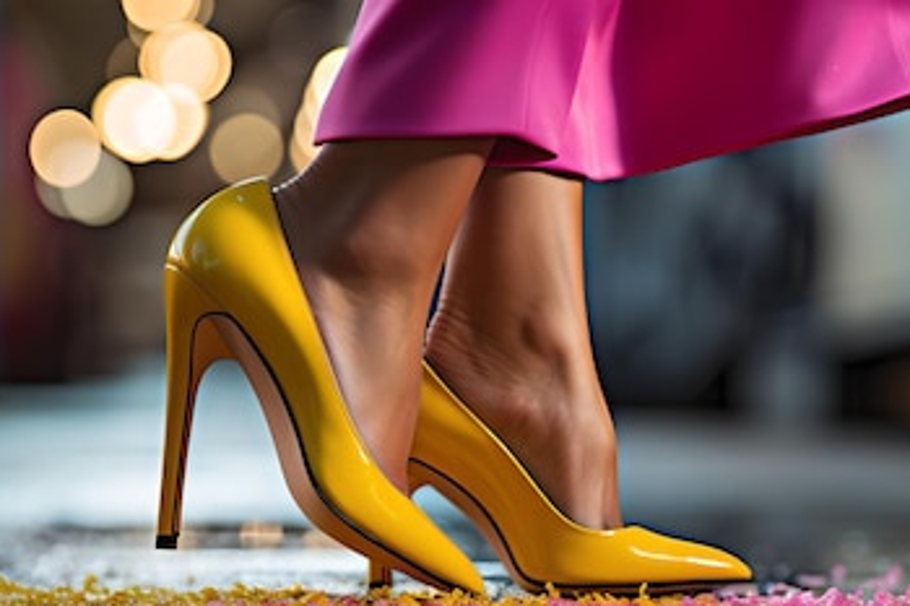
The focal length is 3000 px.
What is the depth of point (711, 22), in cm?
158.1
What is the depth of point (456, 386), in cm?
153.8
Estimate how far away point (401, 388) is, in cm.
145.0
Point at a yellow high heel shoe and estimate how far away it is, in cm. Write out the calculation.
Position in the image: (289, 388)
Edge pixels: (185, 222), (435, 586)
Size in the image = √((435 - 185)² + (586 - 222)²) = 442 px
Actual size ≈ 21.0 cm
Distance from the camera = focal length × actual size / size in the image = 3000 × 21.0 / 442 = 142.5 cm
